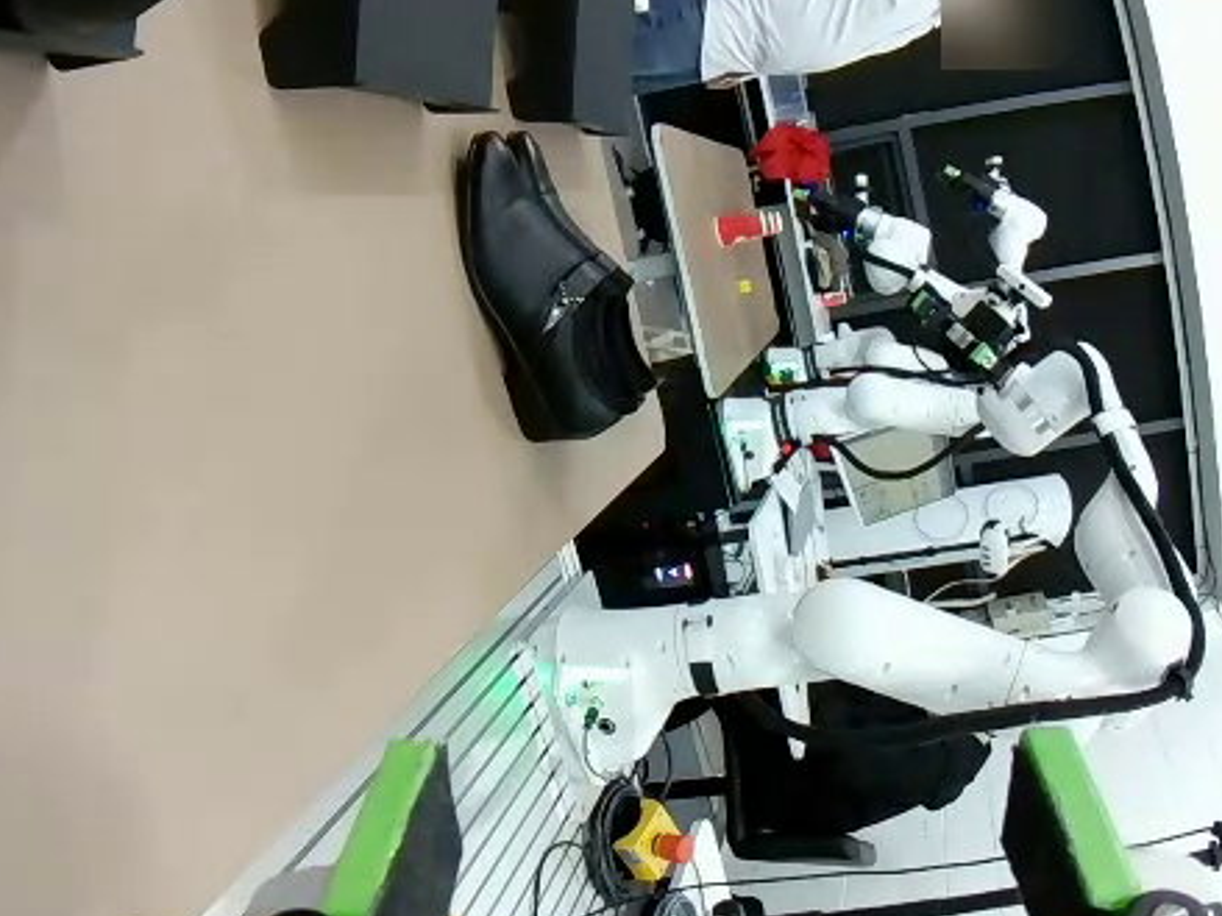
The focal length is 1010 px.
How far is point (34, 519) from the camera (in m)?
0.340
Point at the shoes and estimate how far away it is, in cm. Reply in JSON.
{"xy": [544, 290], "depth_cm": 80.1}
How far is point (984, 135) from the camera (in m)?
3.983
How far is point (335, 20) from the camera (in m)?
0.522
